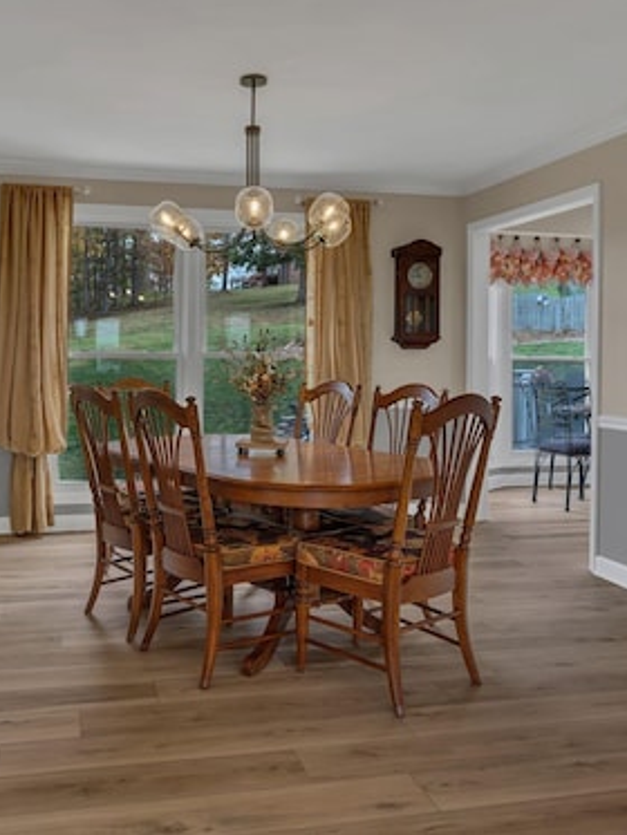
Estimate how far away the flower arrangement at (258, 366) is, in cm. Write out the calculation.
Opposite edges: (259, 329), (259, 404)
Physical span ≈ 32.3 cm
Span in the image = 404 - 329 = 75 px
Focal length ≈ 790 px
Distance from the camera = focal length · physical span / span in the image = 790 · 32.3 / 75 = 340.2 cm
